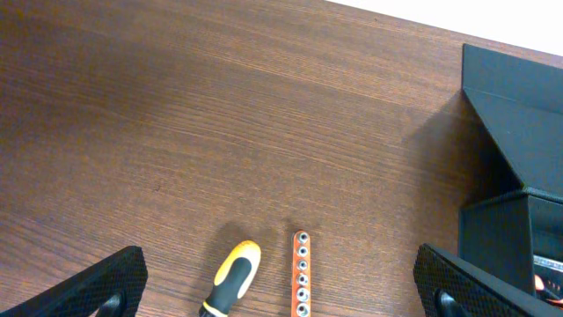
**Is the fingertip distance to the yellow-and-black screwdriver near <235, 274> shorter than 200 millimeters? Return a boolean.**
true

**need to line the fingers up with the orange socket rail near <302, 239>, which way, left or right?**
right

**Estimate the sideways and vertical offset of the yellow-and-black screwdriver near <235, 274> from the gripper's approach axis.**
41 millimeters to the left; 126 millimeters down

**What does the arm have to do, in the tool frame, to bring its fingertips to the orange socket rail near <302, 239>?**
19 millimeters to the right; 117 millimeters down; 141 millimeters forward

